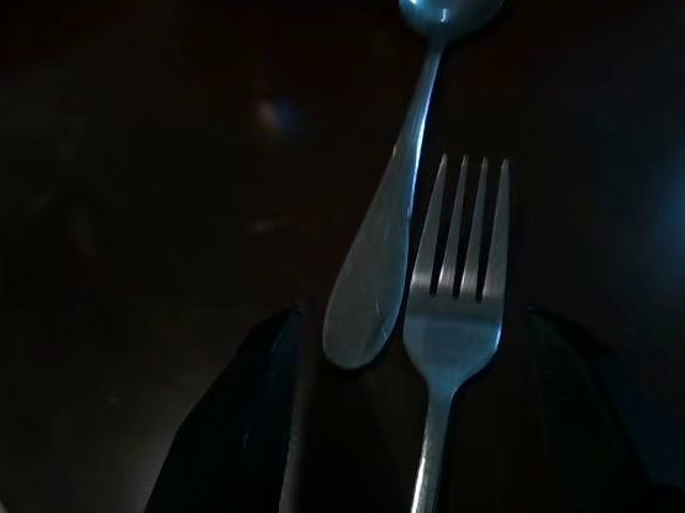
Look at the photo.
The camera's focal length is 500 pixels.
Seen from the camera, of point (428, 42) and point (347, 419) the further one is point (428, 42).
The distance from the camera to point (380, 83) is 15 cm.
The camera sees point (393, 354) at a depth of 11 cm.
